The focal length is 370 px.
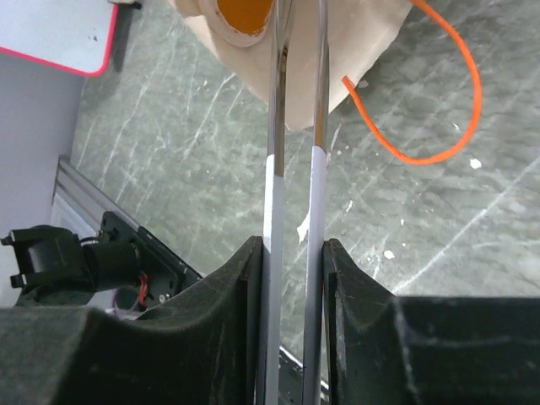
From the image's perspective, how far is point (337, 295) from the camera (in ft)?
0.28

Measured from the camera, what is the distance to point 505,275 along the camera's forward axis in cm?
23.0

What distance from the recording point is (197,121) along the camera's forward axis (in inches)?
17.48

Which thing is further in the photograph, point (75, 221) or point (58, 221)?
point (58, 221)

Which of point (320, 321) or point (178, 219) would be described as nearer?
point (320, 321)

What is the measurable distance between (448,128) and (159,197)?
36.8 centimetres

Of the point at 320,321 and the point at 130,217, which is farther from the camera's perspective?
the point at 130,217

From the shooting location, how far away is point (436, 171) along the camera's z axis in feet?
0.85

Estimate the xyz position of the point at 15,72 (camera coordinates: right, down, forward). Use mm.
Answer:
(-387, -200, 601)

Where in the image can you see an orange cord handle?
[477, 94]

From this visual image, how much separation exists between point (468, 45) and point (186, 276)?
0.38 meters

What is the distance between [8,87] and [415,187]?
0.63 m

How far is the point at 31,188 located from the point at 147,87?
1.106 ft

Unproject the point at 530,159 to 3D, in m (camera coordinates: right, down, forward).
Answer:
(0.169, -0.028, 0.219)

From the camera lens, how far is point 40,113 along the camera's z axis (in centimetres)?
64.6

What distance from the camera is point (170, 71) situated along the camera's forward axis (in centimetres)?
47.7

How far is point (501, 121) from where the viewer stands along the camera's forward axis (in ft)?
0.75

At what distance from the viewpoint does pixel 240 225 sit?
0.40 meters
